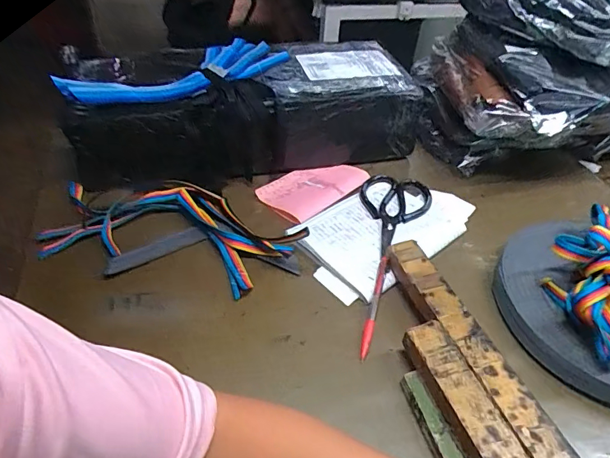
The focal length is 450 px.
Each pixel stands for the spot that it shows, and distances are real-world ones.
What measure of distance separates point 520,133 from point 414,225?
0.654 feet

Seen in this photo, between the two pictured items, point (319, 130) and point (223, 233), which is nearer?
point (223, 233)

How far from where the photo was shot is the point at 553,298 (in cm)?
50.4

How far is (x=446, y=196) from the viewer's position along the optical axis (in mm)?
662

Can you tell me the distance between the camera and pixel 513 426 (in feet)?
1.24

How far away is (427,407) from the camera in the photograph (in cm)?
41.3

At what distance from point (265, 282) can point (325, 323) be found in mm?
95

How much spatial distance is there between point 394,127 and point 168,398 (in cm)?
54.9

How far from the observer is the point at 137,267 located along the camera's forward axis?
0.55m

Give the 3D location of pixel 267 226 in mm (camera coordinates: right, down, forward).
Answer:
(-55, -4, 663)

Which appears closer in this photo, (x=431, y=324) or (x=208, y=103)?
(x=431, y=324)

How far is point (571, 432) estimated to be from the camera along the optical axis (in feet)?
1.39

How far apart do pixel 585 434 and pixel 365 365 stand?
0.21 meters

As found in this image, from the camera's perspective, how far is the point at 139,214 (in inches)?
24.60

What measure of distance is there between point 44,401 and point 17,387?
1.6cm

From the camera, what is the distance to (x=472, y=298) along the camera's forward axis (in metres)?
0.54

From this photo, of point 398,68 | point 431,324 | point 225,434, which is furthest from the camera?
point 398,68

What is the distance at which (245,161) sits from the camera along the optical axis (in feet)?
2.25

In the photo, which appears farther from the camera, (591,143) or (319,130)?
(591,143)

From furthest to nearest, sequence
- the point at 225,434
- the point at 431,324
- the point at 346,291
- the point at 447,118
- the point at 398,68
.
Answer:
the point at 447,118, the point at 398,68, the point at 346,291, the point at 431,324, the point at 225,434

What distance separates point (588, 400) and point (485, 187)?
0.35 meters

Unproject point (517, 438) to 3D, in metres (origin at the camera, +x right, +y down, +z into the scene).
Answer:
(0.177, 0.174, 0.373)

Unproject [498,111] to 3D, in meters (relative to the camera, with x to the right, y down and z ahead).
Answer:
(0.270, -0.163, 0.624)
